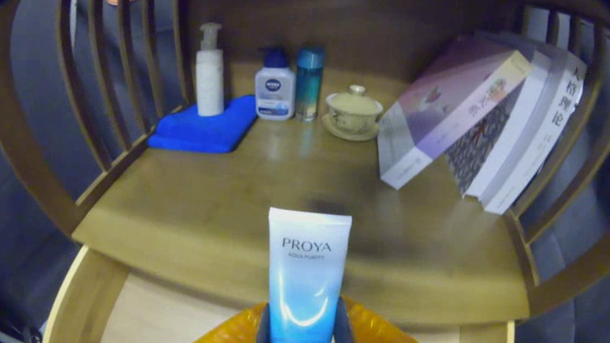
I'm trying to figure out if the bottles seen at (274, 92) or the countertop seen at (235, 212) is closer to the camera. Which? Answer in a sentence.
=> Between the bottles seen at (274, 92) and the countertop seen at (235, 212), the one closer to the camera is the countertop.
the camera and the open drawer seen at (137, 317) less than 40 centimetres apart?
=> yes
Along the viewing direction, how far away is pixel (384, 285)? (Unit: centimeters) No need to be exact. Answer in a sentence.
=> From the viewpoint of this photo, pixel (384, 285) is 20 centimetres away.
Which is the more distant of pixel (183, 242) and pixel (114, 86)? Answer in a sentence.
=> Out of pixel (183, 242) and pixel (114, 86), the one further from the camera is pixel (114, 86).
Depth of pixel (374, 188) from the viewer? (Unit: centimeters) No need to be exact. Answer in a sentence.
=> In this image, the depth of pixel (374, 188) is roughly 31 centimetres.
